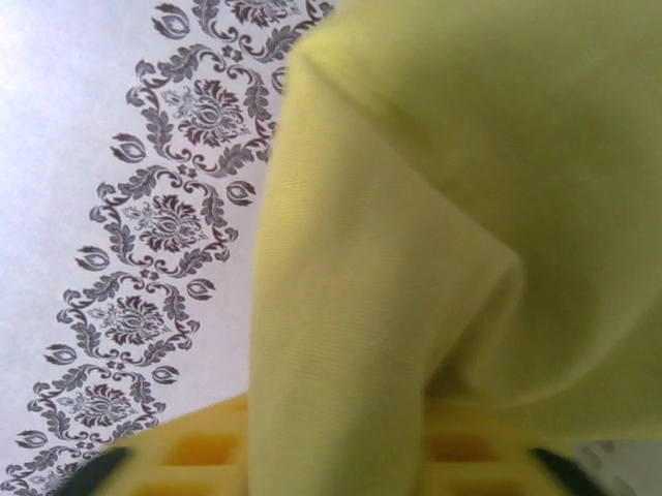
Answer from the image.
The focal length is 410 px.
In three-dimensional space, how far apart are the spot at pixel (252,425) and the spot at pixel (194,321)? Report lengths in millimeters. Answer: 175mm
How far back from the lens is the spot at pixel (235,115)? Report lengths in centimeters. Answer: 19.8cm
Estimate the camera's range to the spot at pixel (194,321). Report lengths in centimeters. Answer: 23.2cm
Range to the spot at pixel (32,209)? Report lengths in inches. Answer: 7.4in
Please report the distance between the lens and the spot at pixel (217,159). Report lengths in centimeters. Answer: 20.3cm
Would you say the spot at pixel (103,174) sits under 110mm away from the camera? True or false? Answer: false
